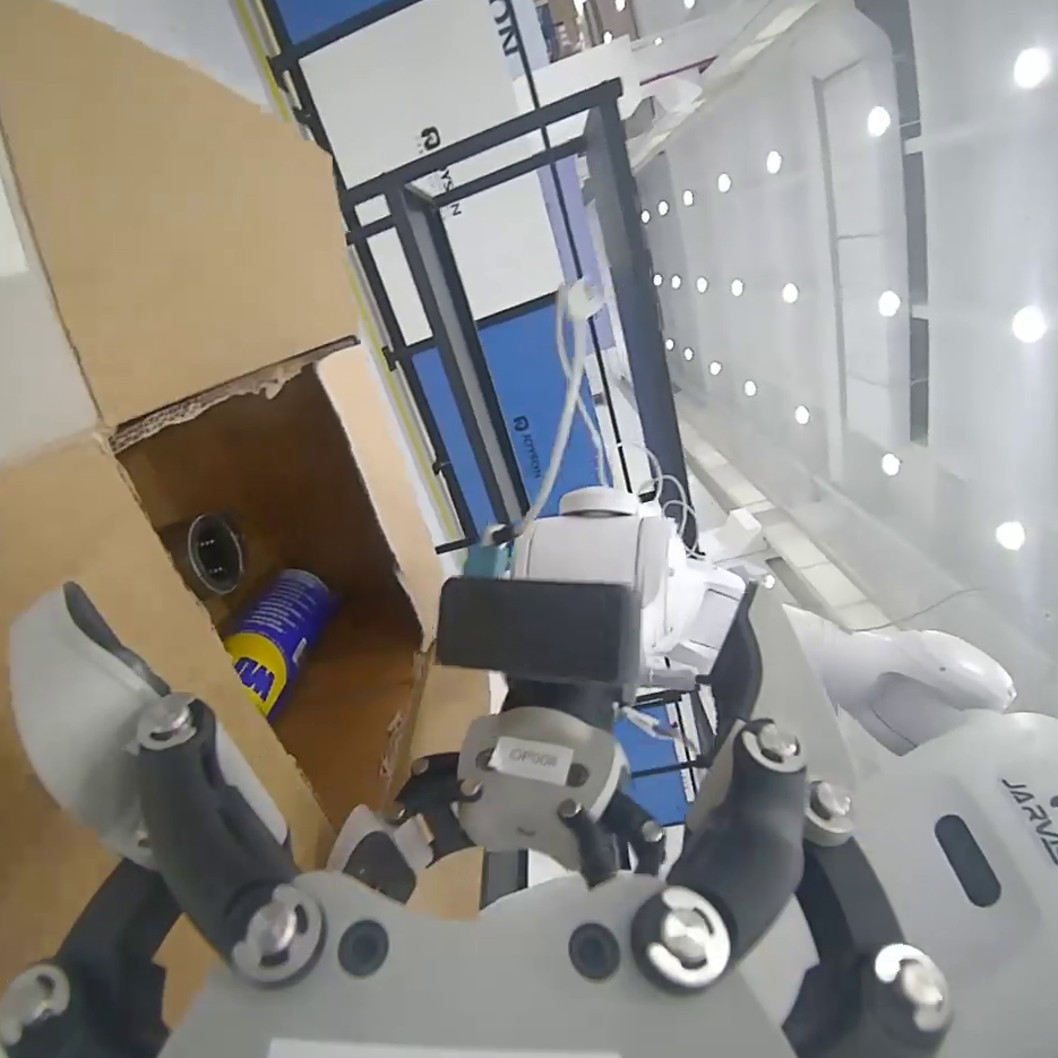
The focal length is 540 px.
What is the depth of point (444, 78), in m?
2.39
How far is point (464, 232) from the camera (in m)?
2.68
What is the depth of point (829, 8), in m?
3.52
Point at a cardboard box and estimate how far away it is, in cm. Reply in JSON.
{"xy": [179, 218], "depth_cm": 18.9}
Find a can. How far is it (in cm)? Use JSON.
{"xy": [269, 645], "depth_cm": 36.4}
